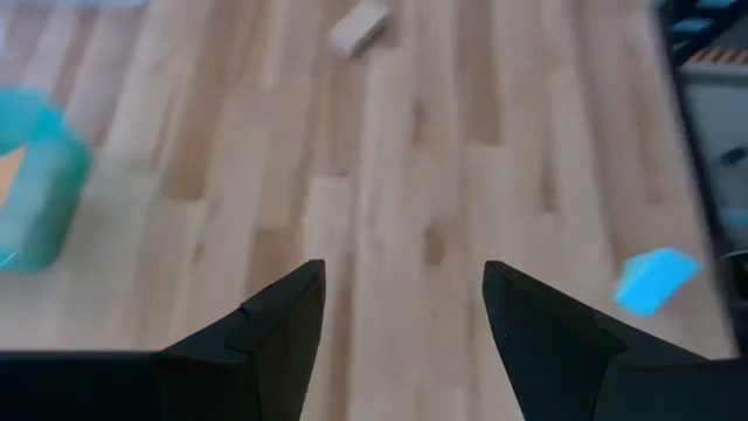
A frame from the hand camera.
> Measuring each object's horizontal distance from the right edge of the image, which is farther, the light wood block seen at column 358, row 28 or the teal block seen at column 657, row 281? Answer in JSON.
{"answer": "the light wood block"}
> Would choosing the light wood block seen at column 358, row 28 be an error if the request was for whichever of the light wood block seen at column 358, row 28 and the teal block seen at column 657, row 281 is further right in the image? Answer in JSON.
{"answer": "yes"}
